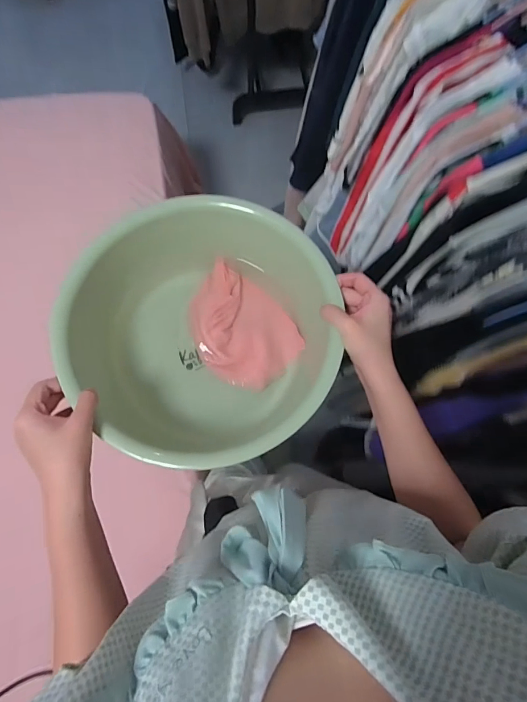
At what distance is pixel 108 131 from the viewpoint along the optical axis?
106.5 cm

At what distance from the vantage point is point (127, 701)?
0.722 ft

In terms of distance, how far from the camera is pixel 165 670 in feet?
0.73

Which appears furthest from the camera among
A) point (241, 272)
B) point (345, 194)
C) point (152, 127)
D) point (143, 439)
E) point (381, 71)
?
point (152, 127)

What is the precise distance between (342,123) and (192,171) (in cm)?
78.7

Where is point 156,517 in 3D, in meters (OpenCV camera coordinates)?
(-0.212, 0.328, 0.763)

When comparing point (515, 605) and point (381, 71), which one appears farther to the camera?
point (381, 71)

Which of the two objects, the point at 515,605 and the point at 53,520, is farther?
the point at 53,520

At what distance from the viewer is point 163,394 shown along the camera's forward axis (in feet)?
1.64

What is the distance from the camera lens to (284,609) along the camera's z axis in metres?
0.23

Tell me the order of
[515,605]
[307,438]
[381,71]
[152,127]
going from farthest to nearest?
[307,438] → [152,127] → [381,71] → [515,605]

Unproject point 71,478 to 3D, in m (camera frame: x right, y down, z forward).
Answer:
(-0.170, 0.113, 0.343)

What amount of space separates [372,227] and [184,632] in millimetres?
618

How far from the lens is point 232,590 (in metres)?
0.27

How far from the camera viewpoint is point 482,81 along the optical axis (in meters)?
0.50

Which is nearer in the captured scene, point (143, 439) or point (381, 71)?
point (143, 439)

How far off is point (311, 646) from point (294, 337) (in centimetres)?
35.4

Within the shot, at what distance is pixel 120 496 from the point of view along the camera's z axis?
2.410 ft

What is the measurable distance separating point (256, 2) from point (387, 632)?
1680 millimetres

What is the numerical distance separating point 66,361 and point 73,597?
21.7 centimetres

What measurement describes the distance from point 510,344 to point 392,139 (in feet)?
1.20

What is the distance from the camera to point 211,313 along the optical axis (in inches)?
20.22

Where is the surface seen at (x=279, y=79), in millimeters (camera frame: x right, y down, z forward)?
(66, -1103, 1575)
